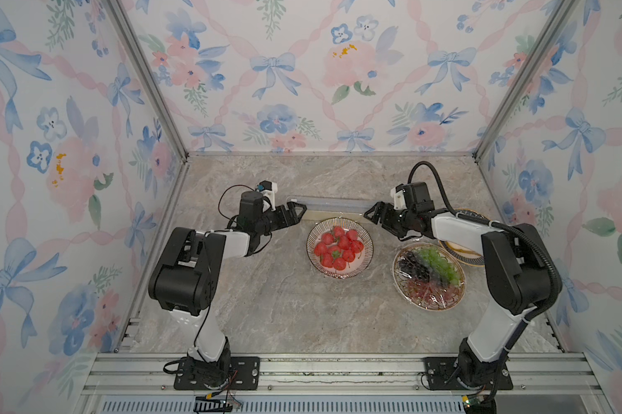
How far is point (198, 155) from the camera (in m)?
1.25
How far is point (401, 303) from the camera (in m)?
0.87
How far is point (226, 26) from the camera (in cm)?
90.1
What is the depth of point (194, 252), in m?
0.56
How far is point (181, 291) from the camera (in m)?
0.49
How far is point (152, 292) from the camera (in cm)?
50.0
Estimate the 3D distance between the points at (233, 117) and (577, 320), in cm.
120.8
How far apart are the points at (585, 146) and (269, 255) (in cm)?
90.2
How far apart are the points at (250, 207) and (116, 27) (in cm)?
62.7
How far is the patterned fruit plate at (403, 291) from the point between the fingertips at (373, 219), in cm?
23.1
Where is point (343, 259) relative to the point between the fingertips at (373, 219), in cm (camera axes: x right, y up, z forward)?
-10.2, -10.9, -6.9
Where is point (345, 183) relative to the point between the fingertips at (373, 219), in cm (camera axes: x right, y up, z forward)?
-7.3, 11.8, 16.0
